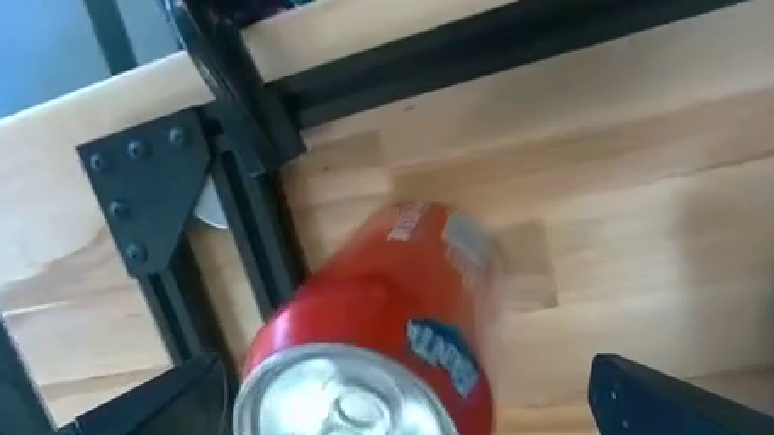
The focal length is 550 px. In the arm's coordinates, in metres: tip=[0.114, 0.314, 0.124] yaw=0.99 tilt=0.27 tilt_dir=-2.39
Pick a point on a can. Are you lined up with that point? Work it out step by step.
Can: at (365, 401)
Where the gripper would land: (417, 362)
Gap right in the image ≈ -0.011 m
Gap up in the image ≈ -0.010 m
Image right, in the arm's axes = (cos(yaw), sin(yaw)) = (cos(0.99), sin(0.99)) = (0.549, 0.836)
Image up, in the arm's axes = (-sin(yaw), cos(yaw)) = (-0.836, 0.549)
Move = gap right × image right + gap up × image up = -0.011 × (0.549, 0.836) + (-0.010) × (-0.836, 0.549) = (0.002, -0.015) m
Goal = tip + move = (0.114, 0.314) + (0.002, -0.015) = (0.116, 0.299) m
Distance to move = √(0.002² + (-0.015)²) = 0.015 m
Lined up (within 0.02 m)? 0.015 < 0.02, so yes
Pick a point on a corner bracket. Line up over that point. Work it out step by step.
Corner bracket: at (153, 191)
Where the gripper would land: (417, 362)
Gap right in the image ≈ -0.128 m
Gap up in the image ≈ 0.021 m
Image right, in the arm's axes = (cos(yaw), sin(yaw)) = (cos(0.99), sin(0.99)) = (0.549, 0.836)
Image up, in the arm's axes = (-sin(yaw), cos(yaw)) = (-0.836, 0.549)
Move = gap right × image right + gap up × image up = -0.128 × (0.549, 0.836) + 0.021 × (-0.836, 0.549) = (-0.088, -0.095) m
Goal = tip + move = (0.114, 0.314) + (-0.088, -0.095) = (0.026, 0.219) m
Distance to move = √((-0.088)² + (-0.095)²) = 0.129 m
Lined up to begin with (within 0.02 m)? 0.129 ≥ 0.02, so no
